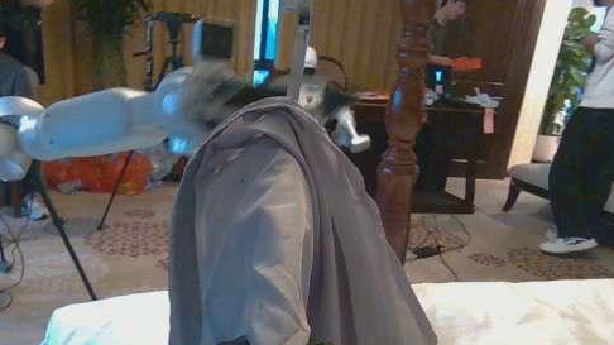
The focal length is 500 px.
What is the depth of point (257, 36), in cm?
511.7
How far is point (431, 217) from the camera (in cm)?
366.4
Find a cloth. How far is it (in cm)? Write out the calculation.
Pixel: (595, 137)
Opposite edges: (561, 236), (605, 109)
Span in the image = √((605 − 561)² + (236 − 109)²) = 134 px
True span ≈ 80.2 cm
Distance from the camera = focal length × true span / span in the image = 500 × 80.2 / 134 = 299.3 cm
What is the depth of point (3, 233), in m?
2.777
